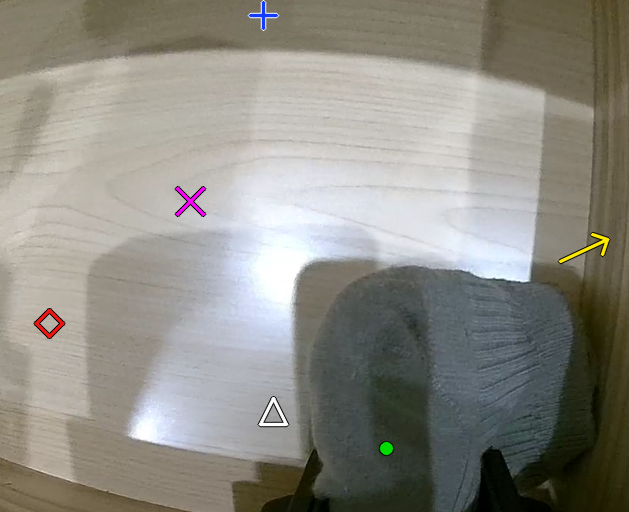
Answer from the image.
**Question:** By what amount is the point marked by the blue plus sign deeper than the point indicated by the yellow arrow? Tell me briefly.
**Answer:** 42 mm, approximately.

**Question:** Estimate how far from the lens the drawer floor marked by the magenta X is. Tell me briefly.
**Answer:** The depth is 167 mm.

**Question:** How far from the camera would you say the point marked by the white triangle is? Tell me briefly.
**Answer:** 156 mm from the camera.

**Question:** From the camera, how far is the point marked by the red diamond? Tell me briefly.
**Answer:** Roughly 169 mm.

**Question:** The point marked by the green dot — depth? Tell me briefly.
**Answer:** I'd estimate 87 mm.

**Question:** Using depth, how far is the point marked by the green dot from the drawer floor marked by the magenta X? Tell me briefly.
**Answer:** About 118 mm.

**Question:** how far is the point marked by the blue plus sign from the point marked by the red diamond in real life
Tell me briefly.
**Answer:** Best guess: 152 mm.

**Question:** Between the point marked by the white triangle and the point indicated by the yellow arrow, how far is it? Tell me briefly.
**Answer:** My estimate is 133 mm.

